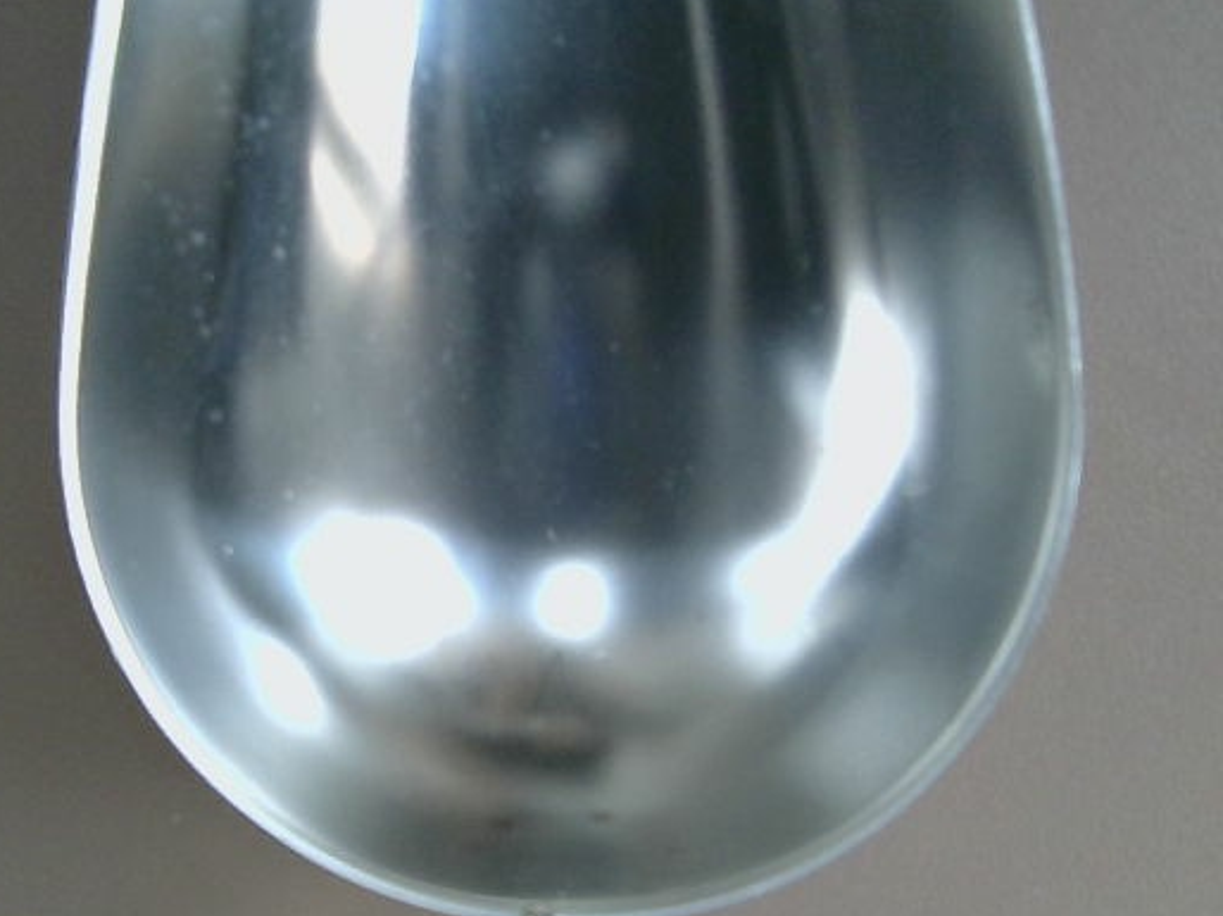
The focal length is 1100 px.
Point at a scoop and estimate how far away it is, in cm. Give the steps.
Position in the image: (569, 384)
Edges: (79, 560), (1055, 560)
Size in pixels = 1055 − 79 = 976 px
Actual size ≈ 11.6 cm
Distance from the camera = focal length × actual size ÷ size in pixels = 1100 × 11.6 ÷ 976 = 13.1 cm
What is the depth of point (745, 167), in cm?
12.9
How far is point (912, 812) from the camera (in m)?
0.17
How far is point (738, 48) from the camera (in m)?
0.13
